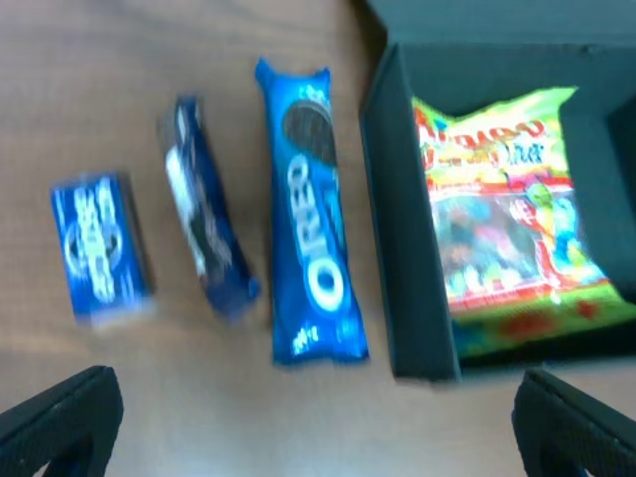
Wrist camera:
The dark blue mint box at pixel (92, 199) sits toward which compass direction, west or east, if this photo was taken with the camera level and looking north? Answer in JSON.
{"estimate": "west"}
Would the dark blue mint box at pixel (92, 199) get closer to the centre if the camera's view shifted left? Answer in JSON.
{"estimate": "yes"}
